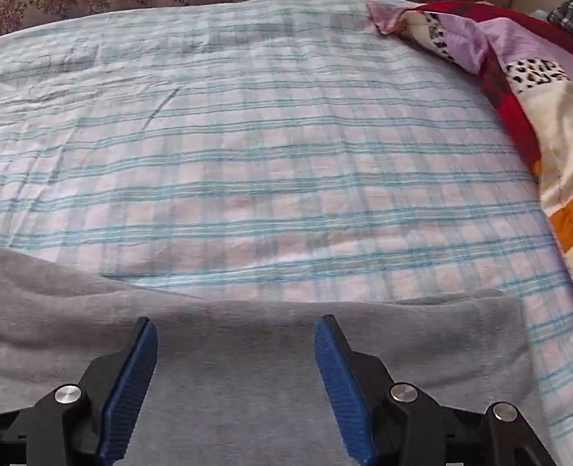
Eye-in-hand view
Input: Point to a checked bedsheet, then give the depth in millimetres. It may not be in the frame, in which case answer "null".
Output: x=240, y=173, 259 millimetres
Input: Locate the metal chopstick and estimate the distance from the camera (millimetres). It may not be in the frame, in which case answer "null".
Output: null
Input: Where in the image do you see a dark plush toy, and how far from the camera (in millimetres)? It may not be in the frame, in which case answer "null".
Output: null
